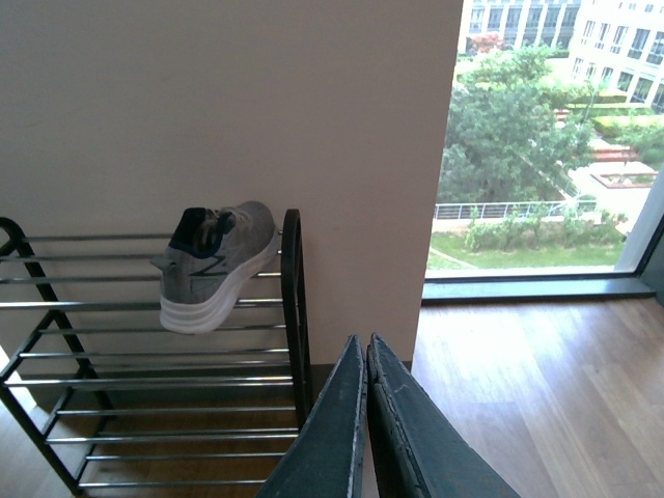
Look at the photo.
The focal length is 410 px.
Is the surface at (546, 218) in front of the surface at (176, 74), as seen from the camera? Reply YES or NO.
NO
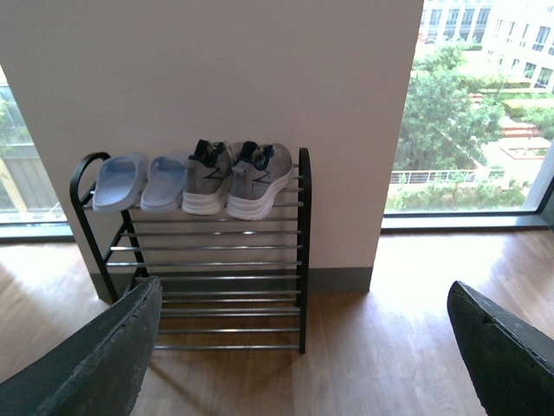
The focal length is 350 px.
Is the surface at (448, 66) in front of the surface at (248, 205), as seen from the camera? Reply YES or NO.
NO
